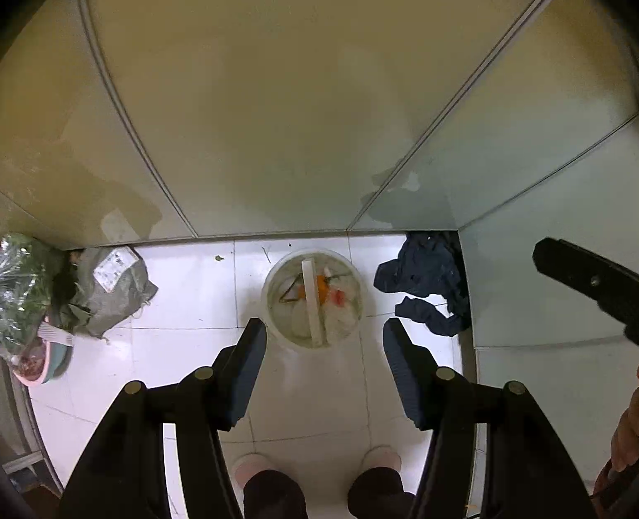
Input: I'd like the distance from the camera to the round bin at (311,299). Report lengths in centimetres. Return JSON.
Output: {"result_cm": 42.6}
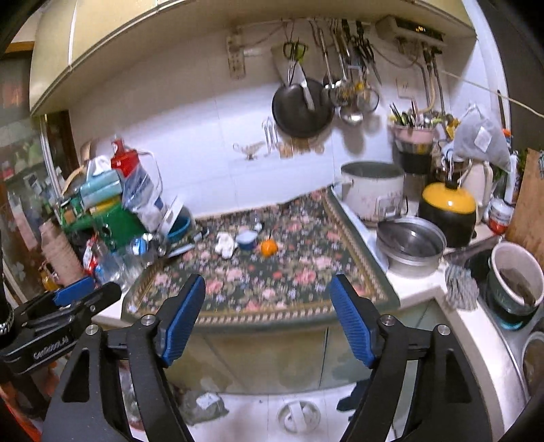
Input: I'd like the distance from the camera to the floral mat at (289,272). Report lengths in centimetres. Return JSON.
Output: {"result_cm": 53.4}
